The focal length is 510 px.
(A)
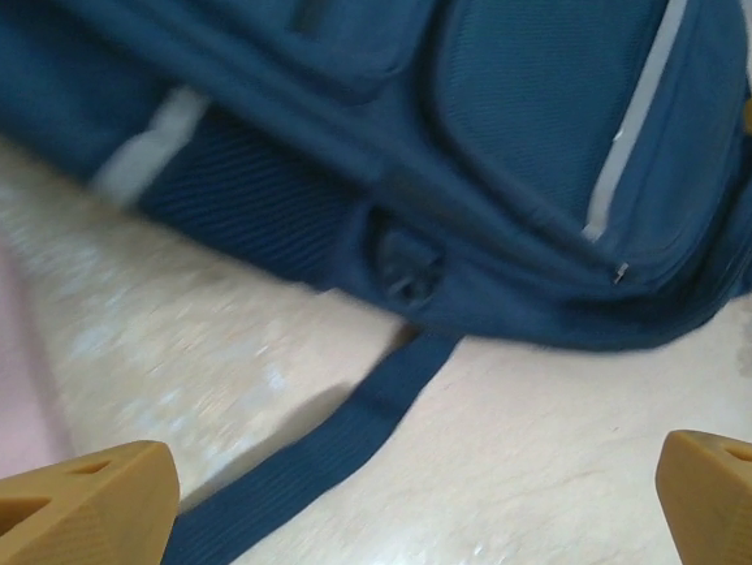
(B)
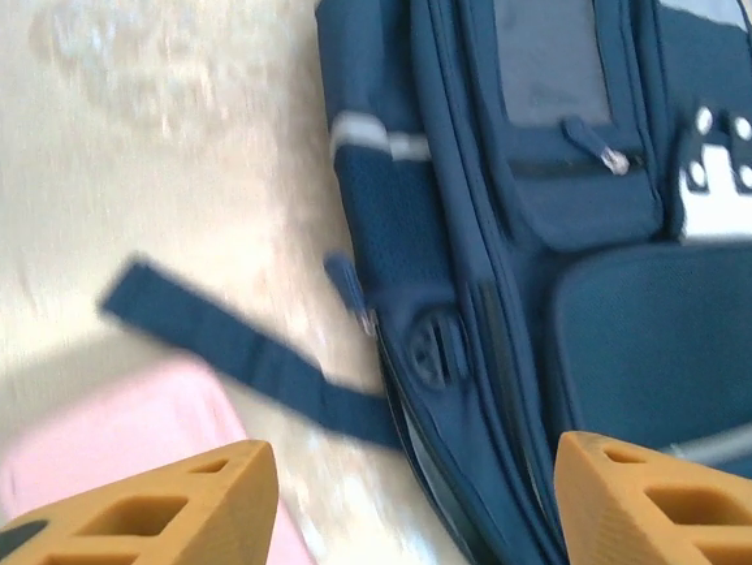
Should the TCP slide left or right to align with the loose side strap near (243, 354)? Left.
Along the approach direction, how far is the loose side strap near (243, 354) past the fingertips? About 0.102 m.
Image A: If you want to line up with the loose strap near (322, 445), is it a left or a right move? Left.
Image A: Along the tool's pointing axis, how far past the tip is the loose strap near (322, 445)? About 0.078 m.
